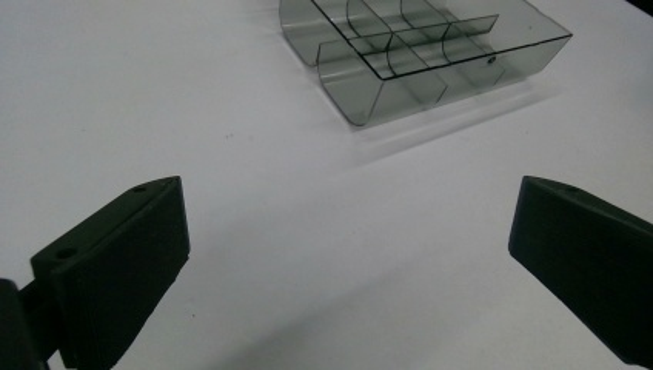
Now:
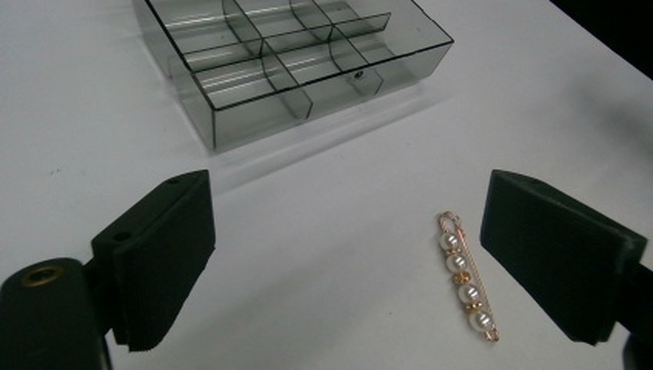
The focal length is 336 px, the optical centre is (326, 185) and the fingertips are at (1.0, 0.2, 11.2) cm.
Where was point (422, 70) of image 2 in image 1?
[536, 64]
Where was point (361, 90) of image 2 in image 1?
[475, 83]
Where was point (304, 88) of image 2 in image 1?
[446, 68]
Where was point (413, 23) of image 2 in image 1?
[524, 22]
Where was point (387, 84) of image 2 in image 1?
[506, 75]
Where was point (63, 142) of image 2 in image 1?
[232, 113]
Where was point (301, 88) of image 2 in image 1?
[445, 68]
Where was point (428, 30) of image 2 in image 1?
[542, 26]
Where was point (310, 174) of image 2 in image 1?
[441, 153]
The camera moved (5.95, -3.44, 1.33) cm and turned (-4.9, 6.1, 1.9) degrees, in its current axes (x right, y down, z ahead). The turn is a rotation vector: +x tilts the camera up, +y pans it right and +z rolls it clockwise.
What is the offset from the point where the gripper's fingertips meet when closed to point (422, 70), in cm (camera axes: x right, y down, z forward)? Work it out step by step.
In image 1: (536, 64)
Lens distortion: small
Without the rotation = (536, 64) rotated by (4.9, -6.1, -1.9) degrees = (491, 32)
Shift in x = 491 - 422 = 69 px
Pixels from centre = 491 - 326 = 165 px
Depth = (focal length * move right - pixels from centre * move ahead) / shift = (336 * 5.95 - 165 * 1.33) / 69 = (1999.2 - 219.45) / 69 = 1779.75 / 69 = 25.8 cm
Right of the camera = (x - centre x) * depth / focal length = (422 - 326) * 25.8 / 336 = 7.4 cm
Down from the camera = (y - centre y) * depth / focal length = (70 - 185) * 25.8 / 336 = -8.8 cm
From the fingertips = (right, down, depth) - fingertips = (7.4, -8.8, 25.8) - (1.0, 0.2, 11.2) = (6.4, -9.0, 14.6) cm
Between the fingers? no
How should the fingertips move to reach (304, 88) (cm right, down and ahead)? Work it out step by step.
In image 1: (446, 68)
Lens distortion: small
Without the rotation = (446, 68) rotated by (4.9, -6.1, -1.9) degrees = (406, 36)
Shift in x = 406 - 304 = 102 px
Pixels from centre = 406 - 326 = 80 px
Depth = (focal length * move right - pixels from centre * move ahead) / shift = (336 * 5.95 - 80 * 1.33) / 102 = (1999.2 - 106.4) / 102 = 1892.8 / 102 = 18.6 cm
Right of the camera = (x - centre x) * depth / focal length = (304 - 326) * 18.6 / 336 = -1.2 cm
Down from the camera = (y - centre y) * depth / focal length = (88 - 185) * 18.6 / 336 = -5.4 cm
From the fingertips = (right, down, depth) - fingertips = (-1.2, -5.4, 18.6) - (1.0, 0.2, 11.2) = (-2.2, -5.6, 7.4) cm
Between the fingers? no
